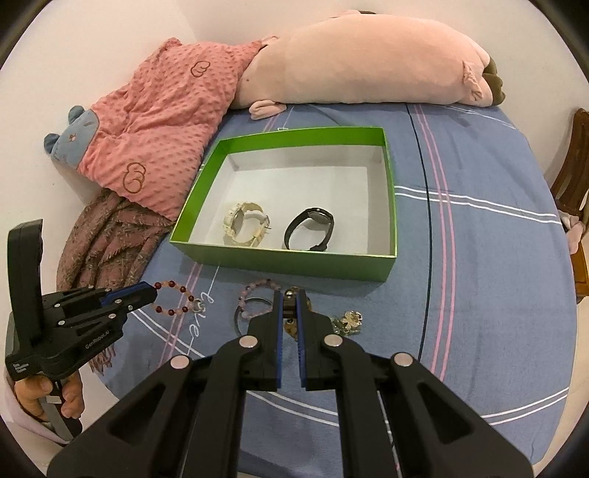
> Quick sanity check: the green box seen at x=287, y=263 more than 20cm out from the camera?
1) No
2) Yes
2
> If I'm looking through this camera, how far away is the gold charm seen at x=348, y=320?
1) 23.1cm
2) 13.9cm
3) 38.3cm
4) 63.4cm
1
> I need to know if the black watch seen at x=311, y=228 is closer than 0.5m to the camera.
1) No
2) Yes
2
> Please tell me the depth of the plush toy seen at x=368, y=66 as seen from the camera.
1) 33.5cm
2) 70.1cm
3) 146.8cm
1
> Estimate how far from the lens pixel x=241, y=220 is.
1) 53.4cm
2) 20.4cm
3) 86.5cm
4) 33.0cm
4
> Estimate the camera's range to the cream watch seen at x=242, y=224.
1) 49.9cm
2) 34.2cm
2
